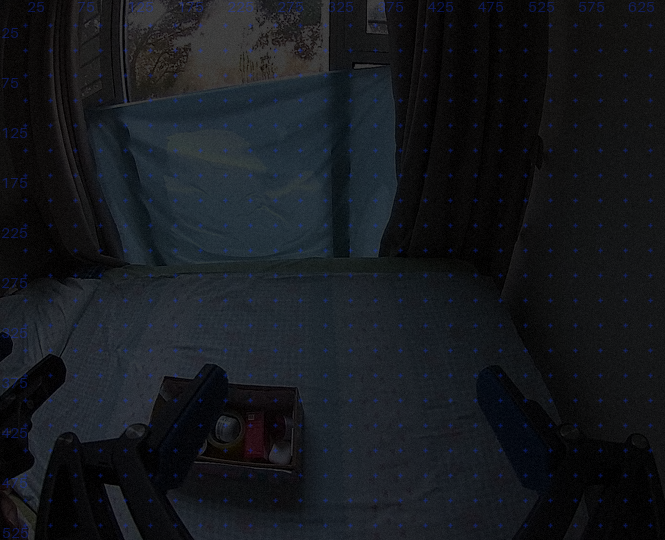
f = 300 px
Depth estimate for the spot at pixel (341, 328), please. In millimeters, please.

around 726 mm

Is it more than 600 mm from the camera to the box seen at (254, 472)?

no

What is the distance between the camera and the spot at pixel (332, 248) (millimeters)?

around 1213 mm

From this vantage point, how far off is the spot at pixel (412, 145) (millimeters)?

around 753 mm

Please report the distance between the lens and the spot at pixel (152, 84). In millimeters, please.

around 789 mm

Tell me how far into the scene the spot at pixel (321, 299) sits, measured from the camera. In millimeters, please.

around 807 mm

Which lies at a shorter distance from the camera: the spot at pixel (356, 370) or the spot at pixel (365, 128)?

the spot at pixel (356, 370)

